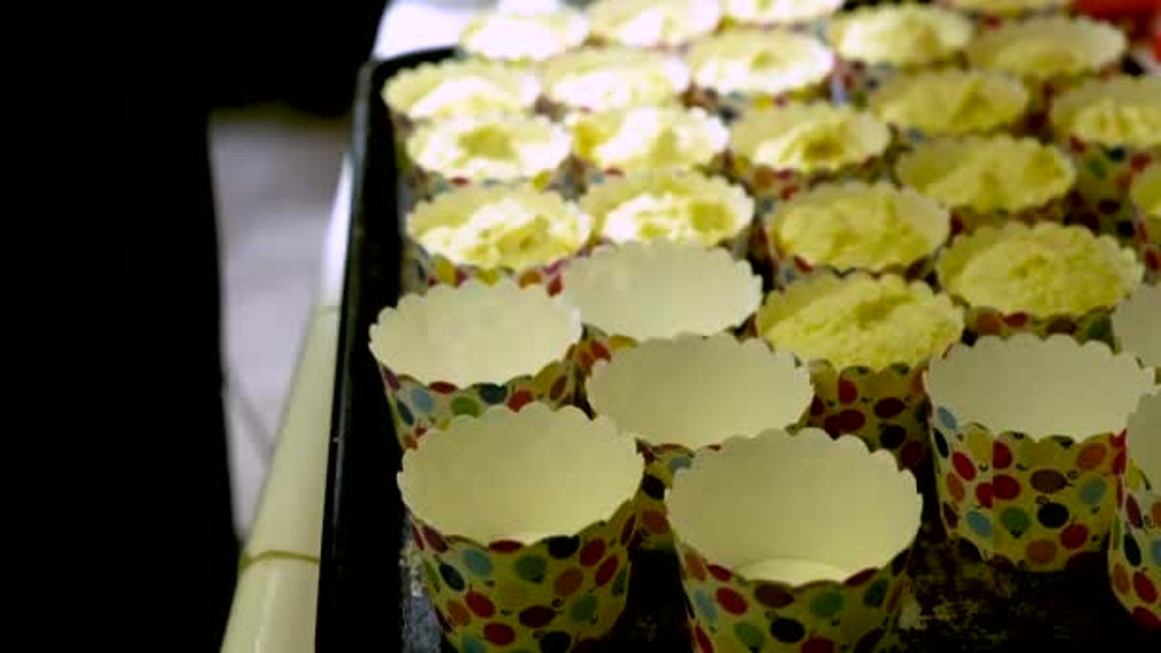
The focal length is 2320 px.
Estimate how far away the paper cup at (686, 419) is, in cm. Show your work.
Opposite edges: (641, 526), (808, 371)
Physical size ≈ 7.5 cm
Apparent size = √((808 − 641)² + (526 − 371)²) = 228 px
Distance from the camera = focal length × physical size ÷ apparent size = 2320 × 7.5 ÷ 228 = 76.3 cm
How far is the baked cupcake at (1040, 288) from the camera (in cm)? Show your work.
Opposite edges: (936, 269), (1142, 279)
Physical size ≈ 7.1 cm
Apparent size = √((1142 − 936)² + (279 − 269)²) = 206 px
Distance from the camera = focal length × physical size ÷ apparent size = 2320 × 7.1 ÷ 206 = 80.0 cm
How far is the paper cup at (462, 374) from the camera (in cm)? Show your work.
Opposite edges: (380, 377), (580, 318)
Physical size ≈ 7.2 cm
Apparent size = √((580 − 380)² + (377 − 318)²) = 209 px
Distance from the camera = focal length × physical size ÷ apparent size = 2320 × 7.2 ÷ 209 = 79.9 cm
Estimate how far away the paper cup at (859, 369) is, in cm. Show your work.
Opposite edges: (765, 299), (942, 353)
Physical size ≈ 6.1 cm
Apparent size = √((942 − 765)² + (353 − 299)²) = 185 px
Distance from the camera = focal length × physical size ÷ apparent size = 2320 × 6.1 ÷ 185 = 76.5 cm
